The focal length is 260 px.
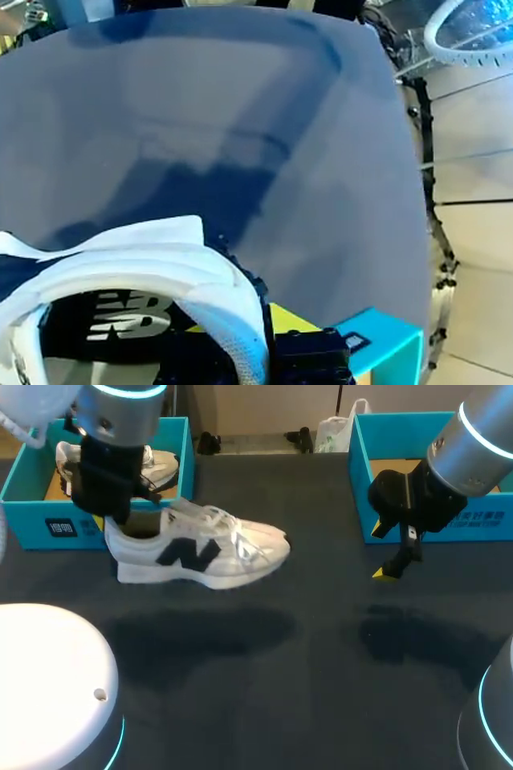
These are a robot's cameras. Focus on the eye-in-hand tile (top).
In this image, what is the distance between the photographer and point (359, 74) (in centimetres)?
49.9

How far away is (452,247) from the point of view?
60.66 inches

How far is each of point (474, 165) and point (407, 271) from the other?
4.161 feet

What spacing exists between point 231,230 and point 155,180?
0.438 ft

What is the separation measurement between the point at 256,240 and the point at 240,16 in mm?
418

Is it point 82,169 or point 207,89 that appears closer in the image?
point 82,169

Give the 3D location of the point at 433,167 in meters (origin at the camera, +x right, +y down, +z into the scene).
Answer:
(1.253, -0.191, 1.525)

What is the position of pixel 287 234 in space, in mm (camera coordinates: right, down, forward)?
(50, 66, 408)

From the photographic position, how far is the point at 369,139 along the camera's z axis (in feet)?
1.592

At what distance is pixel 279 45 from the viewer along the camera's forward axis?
0.438m

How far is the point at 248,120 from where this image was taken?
0.404 meters

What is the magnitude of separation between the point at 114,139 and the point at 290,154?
0.279 meters

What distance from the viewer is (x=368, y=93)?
0.500 m

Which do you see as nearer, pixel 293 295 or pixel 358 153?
pixel 293 295

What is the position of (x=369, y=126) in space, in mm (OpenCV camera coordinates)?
(234, -139, 489)

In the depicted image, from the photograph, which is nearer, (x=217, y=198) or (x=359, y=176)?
(x=217, y=198)

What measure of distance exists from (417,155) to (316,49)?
157.0 centimetres

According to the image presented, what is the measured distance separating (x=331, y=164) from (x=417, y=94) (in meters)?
1.878

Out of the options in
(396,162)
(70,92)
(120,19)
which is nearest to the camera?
(70,92)

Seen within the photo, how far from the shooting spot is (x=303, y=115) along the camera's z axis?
1.436ft

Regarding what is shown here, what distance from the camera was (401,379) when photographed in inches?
13.73

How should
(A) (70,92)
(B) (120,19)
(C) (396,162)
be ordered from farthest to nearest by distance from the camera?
1. (C) (396,162)
2. (B) (120,19)
3. (A) (70,92)

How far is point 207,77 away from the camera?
1.273 feet
